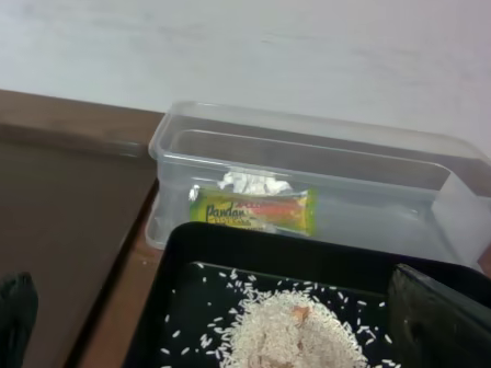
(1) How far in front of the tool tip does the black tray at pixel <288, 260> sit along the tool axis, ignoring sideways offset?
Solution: Approx. 17 cm
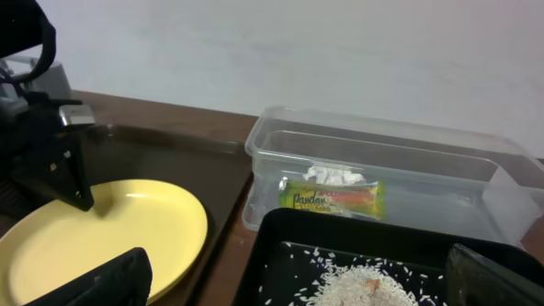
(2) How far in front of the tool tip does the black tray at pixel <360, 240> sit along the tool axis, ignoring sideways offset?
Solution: Approx. 17 cm
